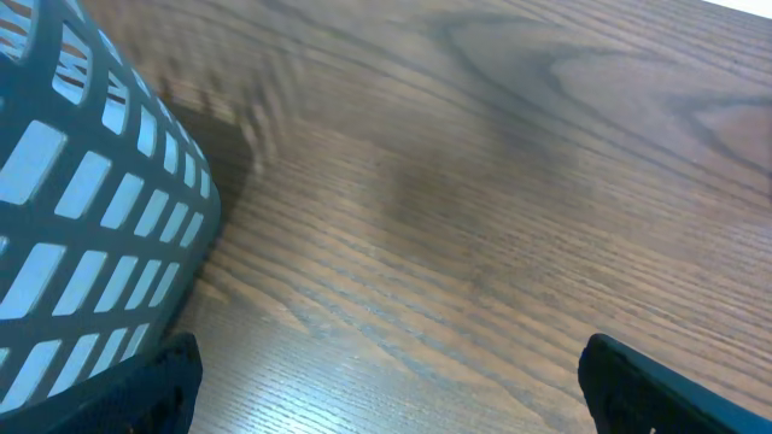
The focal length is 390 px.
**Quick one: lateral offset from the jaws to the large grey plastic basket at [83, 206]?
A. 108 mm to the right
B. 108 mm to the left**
B

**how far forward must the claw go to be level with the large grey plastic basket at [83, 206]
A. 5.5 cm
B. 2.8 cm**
A

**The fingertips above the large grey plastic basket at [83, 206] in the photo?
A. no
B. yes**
A

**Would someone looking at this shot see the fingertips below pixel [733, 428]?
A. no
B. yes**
A

